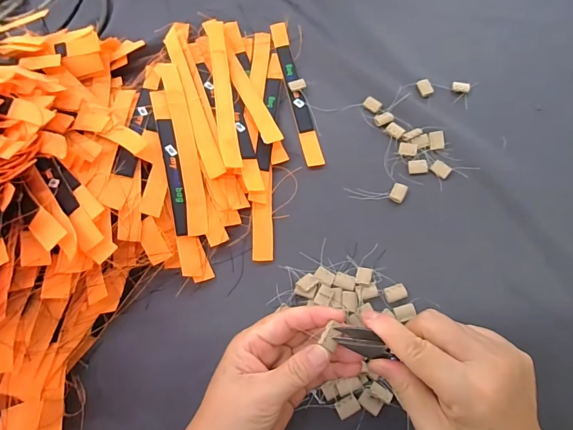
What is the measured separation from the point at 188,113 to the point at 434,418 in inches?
14.85

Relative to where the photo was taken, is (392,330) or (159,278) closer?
(392,330)

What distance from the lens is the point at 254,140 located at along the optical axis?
1.364 ft

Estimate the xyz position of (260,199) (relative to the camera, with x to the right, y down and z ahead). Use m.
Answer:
(-0.027, -0.016, 0.392)

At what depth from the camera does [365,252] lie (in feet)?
1.20

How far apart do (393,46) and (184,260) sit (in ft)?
1.22

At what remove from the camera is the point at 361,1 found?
507mm

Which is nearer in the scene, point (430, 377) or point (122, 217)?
point (430, 377)

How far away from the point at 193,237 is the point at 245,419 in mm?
193

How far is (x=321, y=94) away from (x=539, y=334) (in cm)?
34.9

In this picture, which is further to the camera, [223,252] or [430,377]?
[223,252]

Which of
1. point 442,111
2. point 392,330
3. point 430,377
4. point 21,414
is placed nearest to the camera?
point 430,377

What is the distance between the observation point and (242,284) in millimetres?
363

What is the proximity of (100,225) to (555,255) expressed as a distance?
43.4cm

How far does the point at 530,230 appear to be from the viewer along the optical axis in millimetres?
359

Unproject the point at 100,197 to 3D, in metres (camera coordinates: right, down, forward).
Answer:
(-0.169, -0.015, 0.345)

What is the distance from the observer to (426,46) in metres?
0.47

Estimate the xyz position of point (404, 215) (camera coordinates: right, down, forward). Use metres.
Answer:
(0.125, 0.001, 0.381)

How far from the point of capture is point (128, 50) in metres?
0.49

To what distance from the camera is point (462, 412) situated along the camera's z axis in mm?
199

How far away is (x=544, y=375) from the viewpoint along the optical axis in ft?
1.02

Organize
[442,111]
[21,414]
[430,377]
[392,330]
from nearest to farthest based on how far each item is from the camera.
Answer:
[430,377], [392,330], [21,414], [442,111]

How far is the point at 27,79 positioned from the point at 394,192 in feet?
1.29
